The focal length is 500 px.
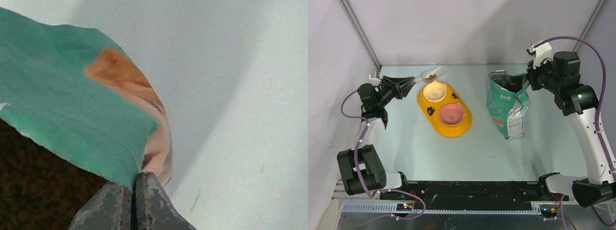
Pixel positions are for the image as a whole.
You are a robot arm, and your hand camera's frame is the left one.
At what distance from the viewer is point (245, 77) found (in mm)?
577

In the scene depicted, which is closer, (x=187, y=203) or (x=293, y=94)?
(x=187, y=203)

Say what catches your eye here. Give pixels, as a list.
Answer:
- green pouch (46, 91)

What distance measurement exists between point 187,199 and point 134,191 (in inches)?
16.00

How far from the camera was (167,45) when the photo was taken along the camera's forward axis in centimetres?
56.8

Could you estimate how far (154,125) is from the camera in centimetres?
16.2

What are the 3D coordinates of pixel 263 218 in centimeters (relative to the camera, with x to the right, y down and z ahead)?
(11.6, 11.0, 53.3)

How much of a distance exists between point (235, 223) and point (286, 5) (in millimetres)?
277

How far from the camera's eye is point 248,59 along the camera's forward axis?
0.584 meters

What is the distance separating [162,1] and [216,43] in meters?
0.080

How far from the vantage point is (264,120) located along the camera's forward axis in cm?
56.7

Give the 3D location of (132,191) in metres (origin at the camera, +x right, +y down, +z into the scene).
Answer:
(-0.006, 0.019, 0.123)

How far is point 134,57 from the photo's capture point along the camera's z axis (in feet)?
1.820

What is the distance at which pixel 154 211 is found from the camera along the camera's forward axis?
0.107 m

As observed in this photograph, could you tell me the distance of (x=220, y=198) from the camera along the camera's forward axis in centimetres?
53.0

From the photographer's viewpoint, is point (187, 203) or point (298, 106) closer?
point (187, 203)

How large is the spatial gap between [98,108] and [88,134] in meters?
0.015

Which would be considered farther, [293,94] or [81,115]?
[293,94]
